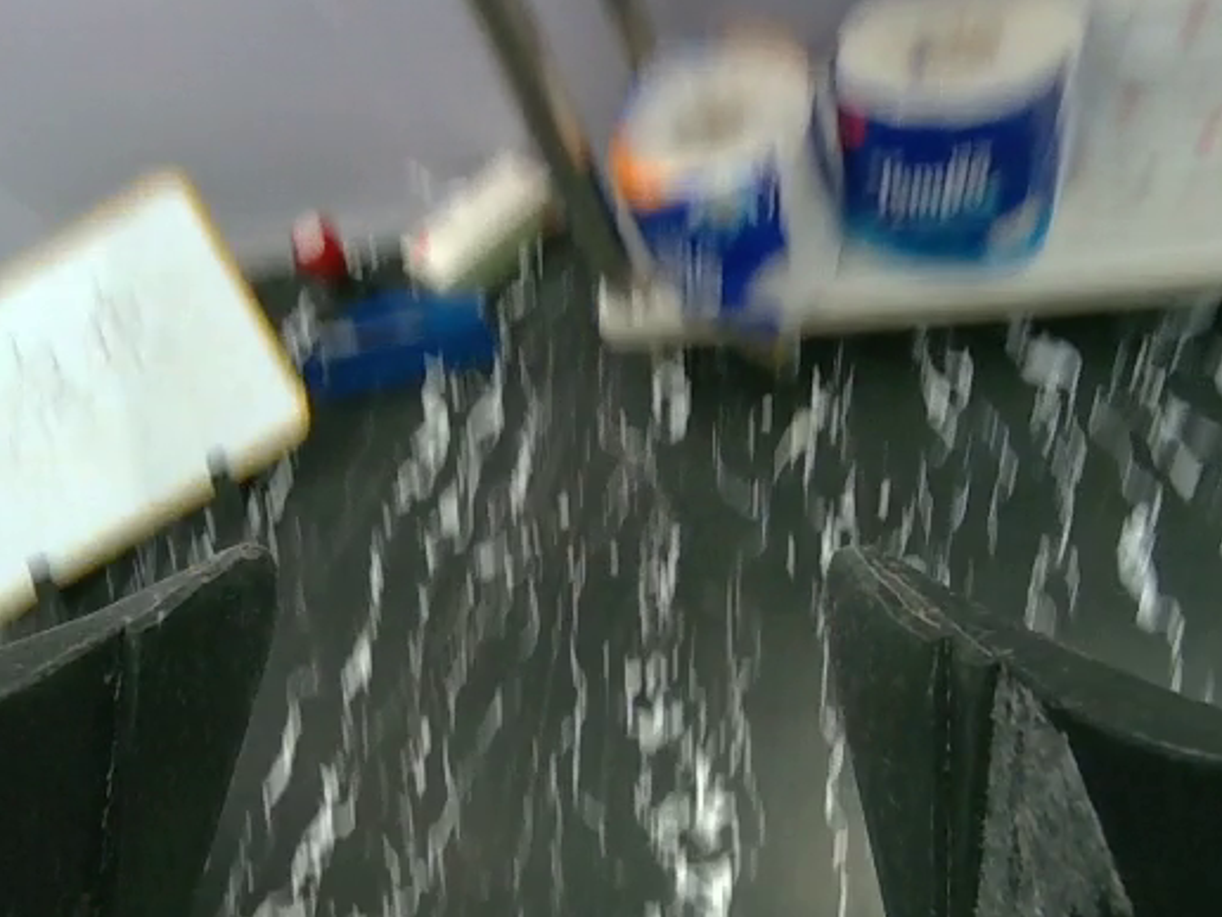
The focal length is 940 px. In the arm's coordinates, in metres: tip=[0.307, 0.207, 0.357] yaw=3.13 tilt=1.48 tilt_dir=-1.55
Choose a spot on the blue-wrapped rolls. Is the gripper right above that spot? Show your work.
Blue-wrapped rolls: pixel (706, 178)
Going straight down, the gripper lands at: (842, 892)
Gap right in the picture ≈ 0.007 m (measured in the arm's xy plane; from this camera angle, the point appears left of the landing spot)
Gap up in the picture ≈ 0.273 m
Picture right, in the arm's axes = (cos(yaw), sin(yaw)) = (cos(3.13), sin(3.13)) = (-1.000, 0.012)
Picture up, in the arm's axes = (-sin(yaw), cos(yaw)) = (-0.012, -1.000)
Move = gap right × picture right + gap up × picture up = 0.007 × (-1.000, 0.012) + 0.273 × (-0.012, -1.000) = (-0.010, -0.273) m
New position = tip + move = (0.307, 0.207) + (-0.010, -0.273) = (0.297, -0.066) m
Distance to move = √((-0.010)² + (-0.273)²) = 0.273 m
Lined up (within 0.02 m)? 0.273 ≥ 0.02, so no
